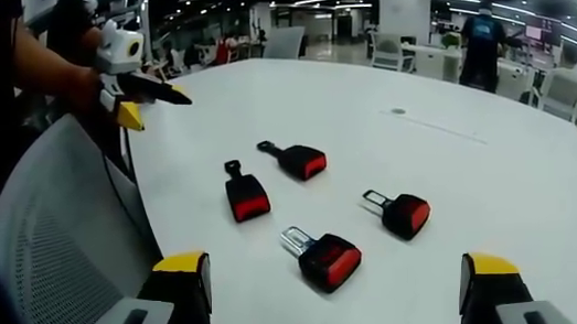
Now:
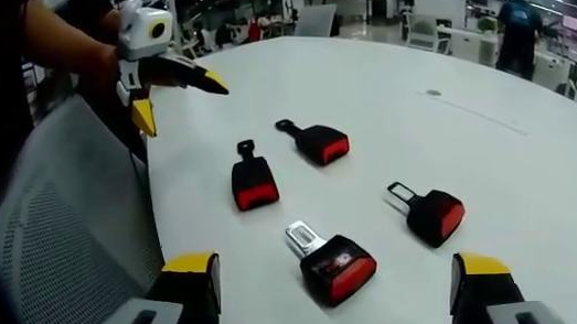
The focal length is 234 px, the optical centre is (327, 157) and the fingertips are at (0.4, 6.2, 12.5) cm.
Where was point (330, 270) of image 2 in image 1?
[326, 261]
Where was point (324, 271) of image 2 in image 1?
[321, 262]
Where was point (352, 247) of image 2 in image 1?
[341, 242]
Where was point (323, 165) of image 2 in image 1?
[305, 180]
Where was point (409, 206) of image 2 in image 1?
[383, 208]
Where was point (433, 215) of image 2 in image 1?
[403, 214]
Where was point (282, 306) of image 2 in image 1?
[283, 298]
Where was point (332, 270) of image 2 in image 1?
[327, 261]
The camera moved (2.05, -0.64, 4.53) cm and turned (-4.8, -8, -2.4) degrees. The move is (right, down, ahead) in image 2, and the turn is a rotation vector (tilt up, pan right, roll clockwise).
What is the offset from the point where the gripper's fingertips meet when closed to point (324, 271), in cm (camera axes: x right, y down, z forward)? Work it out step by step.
Match in image 1: (321, 262)
Lens distortion: small
Without the rotation = (321, 262) rotated by (4.8, 8, 2.4) degrees = (350, 240)
Disparity in y = 240 - 271 = -31 px
Pixels from centre = 240 - 157 = 83 px
Depth = (focal length × move down - pixels from centre × move ahead) / disparity = (234 × (-0.64) - 83 × 4.53) / (-31) = (-149.76 - 375.99) / (-31) = -525.75 / (-31) = 17.0 cm
Right of the camera ≈ -0.2 cm
Down from the camera ≈ 9.0 cm
From the fingertips = (right, down, depth) - fingertips = (-0.2, 9.0, 17.0) - (0.4, 6.2, 12.5) = (-0.6, 2.8, 4.5) cm
Between the fingers? no
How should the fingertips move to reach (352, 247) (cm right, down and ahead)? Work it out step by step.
Match in image 1: (341, 242)
Lens distortion: small
Without the rotation = (341, 242) rotated by (4.8, 8, 2.4) degrees = (370, 223)
Disparity in y = 223 - 247 = -24 px
Pixels from centre = 223 - 157 = 66 px
Depth = (focal length × move down - pixels from centre × move ahead) / disparity = (234 × (-0.64) - 66 × 4.53) / (-24) = (-149.76 - 298.98) / (-24) = -448.74 / (-24) = 18.7 cm
Right of the camera ≈ 2.1 cm
Down from the camera ≈ 7.6 cm
From the fingertips = (right, down, depth) - fingertips = (2.1, 7.6, 18.7) - (0.4, 6.2, 12.5) = (1.7, 1.4, 6.2) cm
Between the fingers? no
